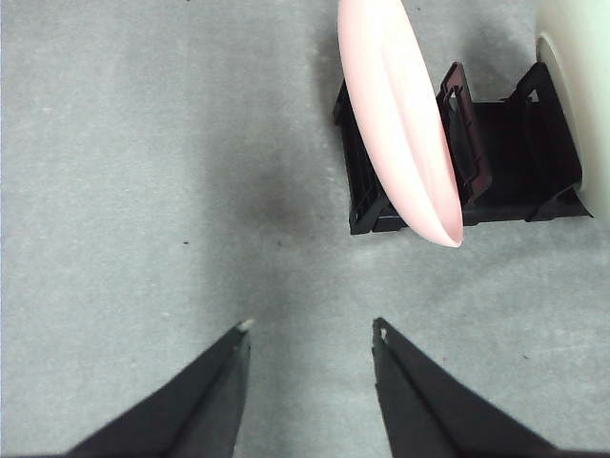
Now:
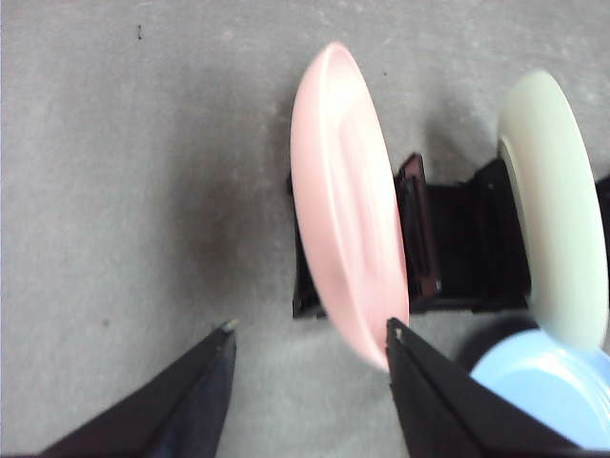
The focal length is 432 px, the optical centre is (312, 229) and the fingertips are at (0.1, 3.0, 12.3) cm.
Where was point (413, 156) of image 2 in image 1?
[454, 67]
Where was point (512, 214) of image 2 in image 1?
[559, 116]
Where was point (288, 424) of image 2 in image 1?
[356, 323]
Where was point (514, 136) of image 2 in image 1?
[553, 27]
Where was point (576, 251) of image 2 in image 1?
out of view
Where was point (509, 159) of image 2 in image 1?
[551, 55]
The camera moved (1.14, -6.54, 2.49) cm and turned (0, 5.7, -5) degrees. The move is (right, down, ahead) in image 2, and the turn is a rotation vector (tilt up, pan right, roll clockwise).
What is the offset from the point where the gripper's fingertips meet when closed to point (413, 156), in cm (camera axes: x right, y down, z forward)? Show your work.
Same point in image 1: (454, 67)
Lens distortion: small
Corrected for the turn = (454, 67) rotated by (0, -5.7, 5) degrees = (421, 82)
Disparity in y = 82 - 156 = -74 px
Pixels from centre = 82 - 229 = -147 px
Depth = (focal length * move down - pixels from centre * move ahead) / disparity = (432 * (-6.54) - (-147) * 2.49) / (-74) = (-2825.28 - (-366.03)) / (-74) = -2459.25 / (-74) = 33.2 cm
Right of the camera = (x - centre x) * depth / focal length = (413 - 312) * 33.2 / 432 = 7.8 cm
Down from the camera = (y - centre y) * depth / focal length = (156 - 229) * 33.2 / 432 = -5.6 cm
Offset = (right, down, depth) - fingertips = (7.8, -5.6, 33.2) - (0.1, 3.0, 12.3) = (7.7, -8.6, 20.9) cm
Would closing now pinch that exact spot? no
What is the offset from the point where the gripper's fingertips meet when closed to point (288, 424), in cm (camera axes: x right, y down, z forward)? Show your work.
Same point in image 1: (356, 323)
Lens distortion: small
Corrected for the turn = (356, 323) rotated by (0, -5.7, 5) degrees = (305, 324)
Disparity in y = 324 - 424 = -100 px
Pixels from centre = 324 - 229 = 95 px
Depth = (focal length * move down - pixels from centre * move ahead) / disparity = (432 * (-6.54) - 95 * 2.49) / (-100) = (-2825.28 - 236.55) / (-100) = -3061.83 / (-100) = 30.6 cm
Right of the camera = (x - centre x) * depth / focal length = (288 - 312) * 30.6 / 432 = -1.7 cm
Down from the camera = (y - centre y) * depth / focal length = (424 - 229) * 30.6 / 432 = 13.8 cm
Offset = (right, down, depth) - fingertips = (-1.7, 13.8, 30.6) - (0.1, 3.0, 12.3) = (-1.8, 10.8, 18.3) cm
Would closing now pinch that exact spot? no
